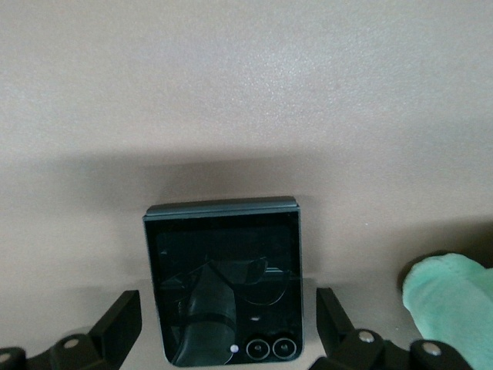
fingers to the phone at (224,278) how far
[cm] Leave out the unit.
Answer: 2.9
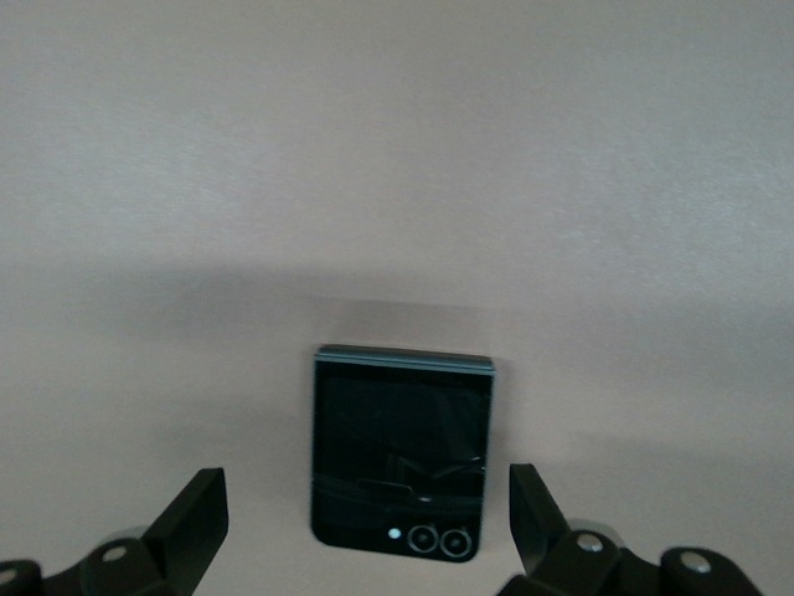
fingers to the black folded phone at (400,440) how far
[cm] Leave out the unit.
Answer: 3.1
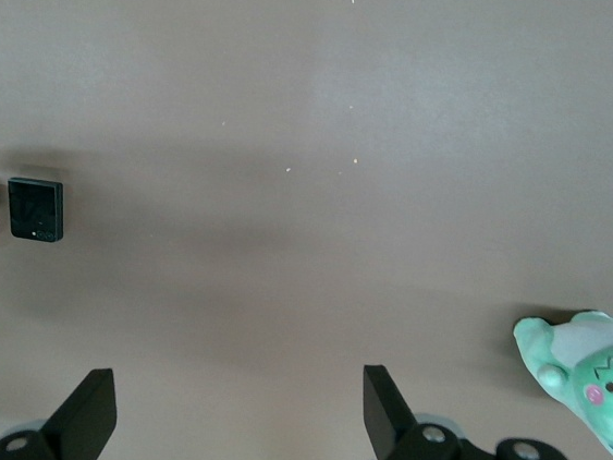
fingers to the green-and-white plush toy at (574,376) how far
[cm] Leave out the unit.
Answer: 39.5
